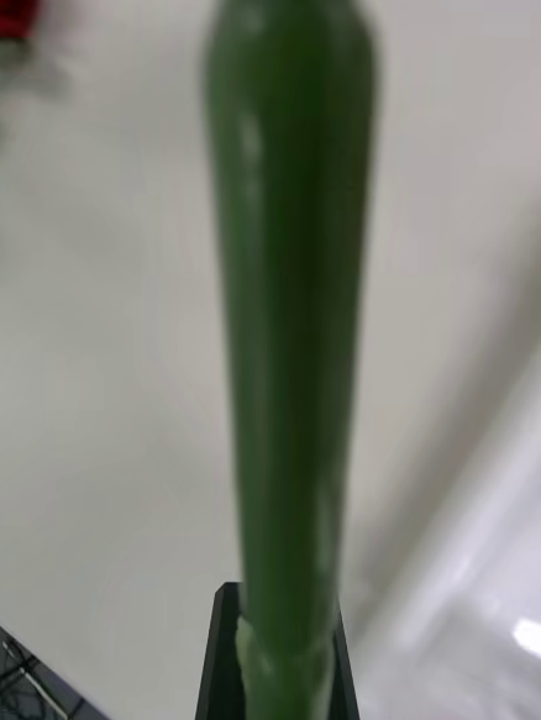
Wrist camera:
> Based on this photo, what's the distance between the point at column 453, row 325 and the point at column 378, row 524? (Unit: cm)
10.5 cm
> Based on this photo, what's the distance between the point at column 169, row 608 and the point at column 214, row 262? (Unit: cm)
21.5 cm
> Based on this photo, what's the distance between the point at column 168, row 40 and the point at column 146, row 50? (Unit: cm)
1.4 cm
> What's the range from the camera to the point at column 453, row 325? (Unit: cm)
21.9 cm
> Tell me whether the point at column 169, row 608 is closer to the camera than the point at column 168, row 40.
no
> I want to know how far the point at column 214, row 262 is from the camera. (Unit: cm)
25.9 cm
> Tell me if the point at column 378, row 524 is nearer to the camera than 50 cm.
yes
